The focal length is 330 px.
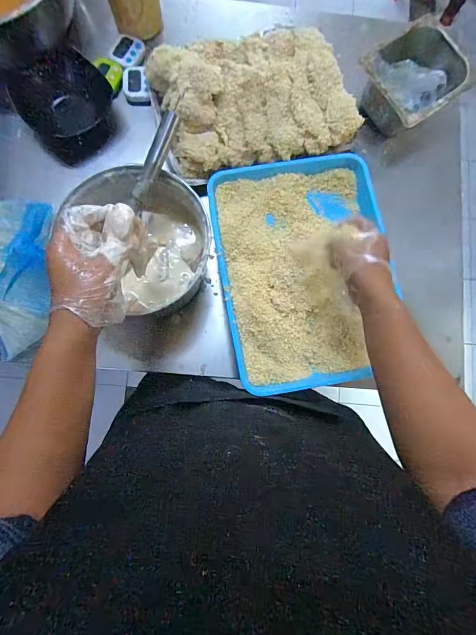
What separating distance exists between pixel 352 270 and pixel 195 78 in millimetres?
417

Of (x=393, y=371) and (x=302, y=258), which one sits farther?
(x=302, y=258)

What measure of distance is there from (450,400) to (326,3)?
2.27 meters

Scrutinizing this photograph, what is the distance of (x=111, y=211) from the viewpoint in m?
0.37

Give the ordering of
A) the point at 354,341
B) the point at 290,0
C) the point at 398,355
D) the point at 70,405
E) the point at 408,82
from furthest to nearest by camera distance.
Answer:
the point at 290,0 → the point at 408,82 → the point at 354,341 → the point at 398,355 → the point at 70,405

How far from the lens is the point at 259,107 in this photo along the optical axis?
58.3 cm

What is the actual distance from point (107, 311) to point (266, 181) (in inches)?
16.27

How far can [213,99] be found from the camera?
0.57 metres

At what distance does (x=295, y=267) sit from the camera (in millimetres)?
586

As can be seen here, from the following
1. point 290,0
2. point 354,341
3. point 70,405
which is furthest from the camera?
point 290,0

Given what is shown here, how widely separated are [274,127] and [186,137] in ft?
0.52

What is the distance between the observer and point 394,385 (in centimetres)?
41.7

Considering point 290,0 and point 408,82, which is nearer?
point 408,82

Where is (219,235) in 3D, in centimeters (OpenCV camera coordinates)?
(-3.3, -14.6, 59.5)

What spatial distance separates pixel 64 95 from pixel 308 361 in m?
0.69

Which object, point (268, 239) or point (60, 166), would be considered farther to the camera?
point (60, 166)

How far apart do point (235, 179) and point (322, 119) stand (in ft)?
0.61

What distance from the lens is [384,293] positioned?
17.22 inches

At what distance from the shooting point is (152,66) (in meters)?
0.59

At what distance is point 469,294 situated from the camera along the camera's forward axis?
5.047 feet

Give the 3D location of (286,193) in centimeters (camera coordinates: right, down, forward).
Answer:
(9.2, -23.4, 62.8)

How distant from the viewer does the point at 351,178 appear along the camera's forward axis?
0.65 meters

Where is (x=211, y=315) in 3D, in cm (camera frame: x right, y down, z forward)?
(-5.0, -0.3, 61.7)
